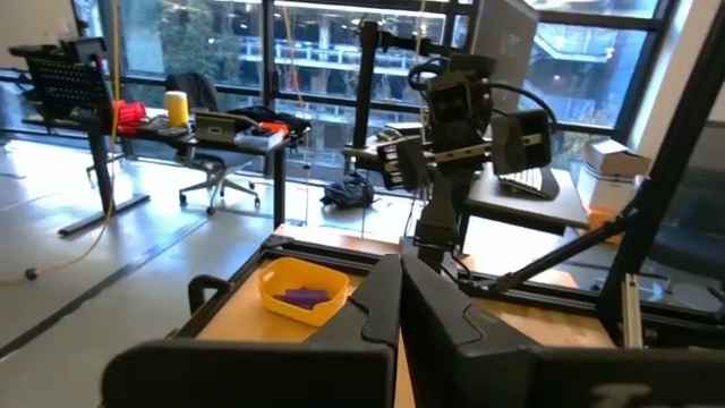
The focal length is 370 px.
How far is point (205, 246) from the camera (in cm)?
261.6
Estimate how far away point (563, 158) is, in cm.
329.7
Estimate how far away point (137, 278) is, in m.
2.182
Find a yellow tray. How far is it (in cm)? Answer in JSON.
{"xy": [273, 303], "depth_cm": 64.4}
